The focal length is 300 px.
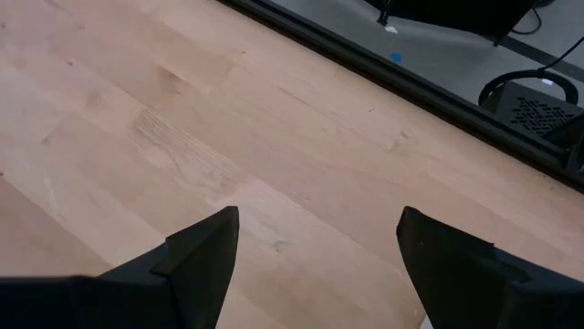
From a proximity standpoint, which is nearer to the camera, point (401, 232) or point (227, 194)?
point (401, 232)

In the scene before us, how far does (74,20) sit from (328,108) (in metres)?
0.33

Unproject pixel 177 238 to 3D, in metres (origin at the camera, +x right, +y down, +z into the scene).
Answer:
(-0.030, 0.019, 0.075)

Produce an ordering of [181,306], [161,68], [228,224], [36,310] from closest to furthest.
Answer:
[36,310]
[181,306]
[228,224]
[161,68]

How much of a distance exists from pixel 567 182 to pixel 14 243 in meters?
0.53

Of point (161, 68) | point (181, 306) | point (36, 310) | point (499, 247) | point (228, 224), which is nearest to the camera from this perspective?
point (36, 310)

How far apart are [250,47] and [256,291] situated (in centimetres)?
26.2

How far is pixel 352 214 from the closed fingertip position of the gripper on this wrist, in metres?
0.18

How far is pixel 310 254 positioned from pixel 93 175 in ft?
0.76

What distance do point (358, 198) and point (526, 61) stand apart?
5.088ft

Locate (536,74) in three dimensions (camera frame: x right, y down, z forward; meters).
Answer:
(0.813, -0.305, 0.974)

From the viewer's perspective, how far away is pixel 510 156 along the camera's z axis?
0.959 ft

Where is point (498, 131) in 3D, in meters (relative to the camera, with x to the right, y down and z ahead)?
(0.202, -0.034, 0.287)

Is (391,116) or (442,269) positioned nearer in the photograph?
(442,269)

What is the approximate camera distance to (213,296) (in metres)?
0.08

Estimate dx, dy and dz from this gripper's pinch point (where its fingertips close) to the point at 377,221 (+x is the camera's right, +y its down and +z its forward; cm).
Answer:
(6.8, 3.4, 16.6)

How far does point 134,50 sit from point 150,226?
210 mm

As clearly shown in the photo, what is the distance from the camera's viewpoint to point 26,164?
299 mm

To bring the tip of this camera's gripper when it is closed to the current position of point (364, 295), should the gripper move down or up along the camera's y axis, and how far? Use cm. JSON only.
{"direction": "down", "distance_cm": 9.4}

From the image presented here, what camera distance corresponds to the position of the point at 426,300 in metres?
0.09

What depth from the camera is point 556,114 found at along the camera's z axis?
24.04 inches

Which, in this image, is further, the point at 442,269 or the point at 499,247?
the point at 499,247

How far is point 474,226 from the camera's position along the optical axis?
272 mm

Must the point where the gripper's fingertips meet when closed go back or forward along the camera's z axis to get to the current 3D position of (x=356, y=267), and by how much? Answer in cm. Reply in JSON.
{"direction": "forward", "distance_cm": 15.3}

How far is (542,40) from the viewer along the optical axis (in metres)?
1.38

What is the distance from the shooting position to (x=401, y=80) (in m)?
0.31

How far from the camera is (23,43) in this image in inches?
13.80
